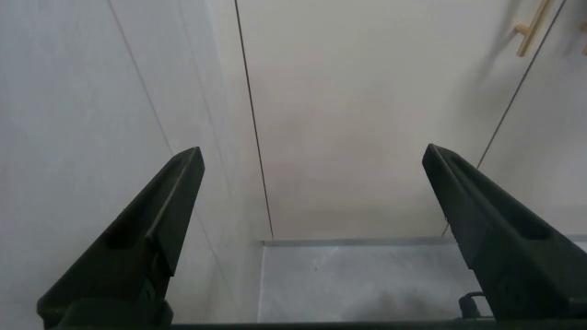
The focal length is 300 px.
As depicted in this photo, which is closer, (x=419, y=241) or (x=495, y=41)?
(x=495, y=41)

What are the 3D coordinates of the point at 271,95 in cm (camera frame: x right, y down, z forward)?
(-3.3, -10.2, 44.4)

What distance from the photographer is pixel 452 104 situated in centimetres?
44.4

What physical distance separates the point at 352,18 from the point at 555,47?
26.1 centimetres

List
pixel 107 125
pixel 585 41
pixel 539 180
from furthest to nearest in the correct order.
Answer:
pixel 539 180, pixel 585 41, pixel 107 125

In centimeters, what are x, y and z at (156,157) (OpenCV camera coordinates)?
(-10.0, -0.6, 21.9)

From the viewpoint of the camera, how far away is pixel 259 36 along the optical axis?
386 millimetres

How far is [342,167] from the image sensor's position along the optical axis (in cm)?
54.7

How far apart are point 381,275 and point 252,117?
51.8 centimetres

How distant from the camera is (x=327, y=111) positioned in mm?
463

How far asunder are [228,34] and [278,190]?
0.31m

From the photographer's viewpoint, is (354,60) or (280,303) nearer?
(354,60)

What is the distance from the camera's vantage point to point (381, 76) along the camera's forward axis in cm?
41.8

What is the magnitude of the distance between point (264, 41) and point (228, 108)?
115 millimetres

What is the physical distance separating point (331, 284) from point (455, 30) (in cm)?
58.9

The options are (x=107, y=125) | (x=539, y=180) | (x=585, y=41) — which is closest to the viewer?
(x=107, y=125)

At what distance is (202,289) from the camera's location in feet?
1.06

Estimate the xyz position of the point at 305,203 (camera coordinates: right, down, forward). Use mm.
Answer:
(25, 79, 620)

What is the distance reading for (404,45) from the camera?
386mm

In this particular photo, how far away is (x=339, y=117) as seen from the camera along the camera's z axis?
1.540 ft

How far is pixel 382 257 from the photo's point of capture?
30.17 inches

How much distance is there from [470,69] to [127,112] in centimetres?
41.9

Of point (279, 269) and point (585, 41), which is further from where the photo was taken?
point (279, 269)
